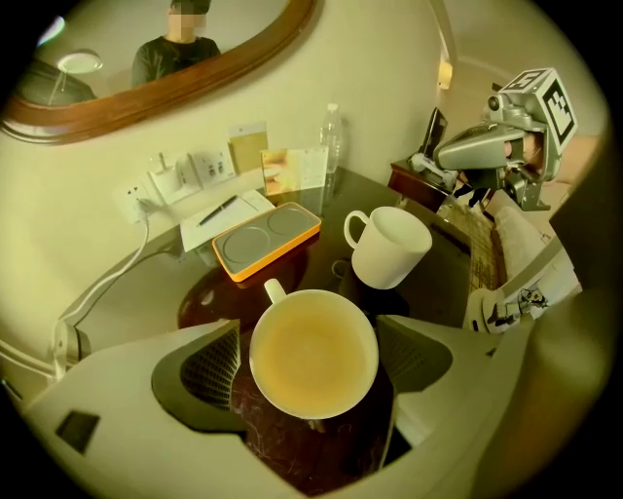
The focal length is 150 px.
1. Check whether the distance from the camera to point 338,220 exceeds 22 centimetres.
yes
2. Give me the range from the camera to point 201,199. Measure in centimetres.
about 31 centimetres
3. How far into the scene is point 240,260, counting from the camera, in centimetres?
about 21 centimetres
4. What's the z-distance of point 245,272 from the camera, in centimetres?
about 20 centimetres
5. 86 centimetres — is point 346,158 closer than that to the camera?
yes
